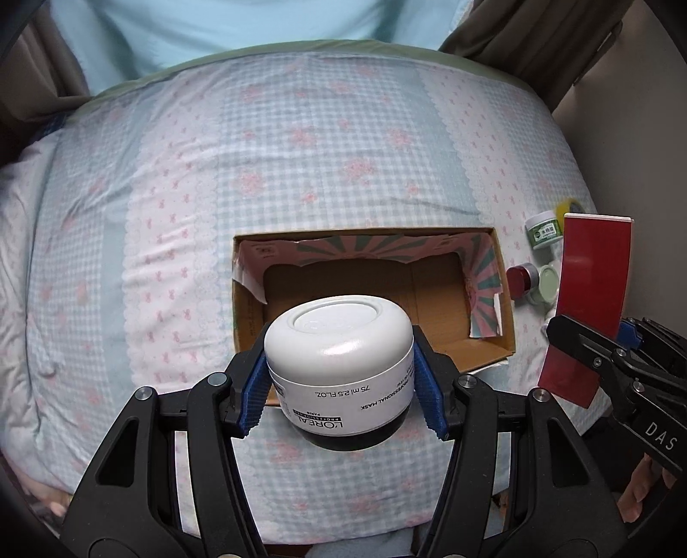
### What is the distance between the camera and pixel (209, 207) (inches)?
14

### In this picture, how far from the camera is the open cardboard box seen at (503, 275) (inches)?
11

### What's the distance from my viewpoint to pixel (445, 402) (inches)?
3

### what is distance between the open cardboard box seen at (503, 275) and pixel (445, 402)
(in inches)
11

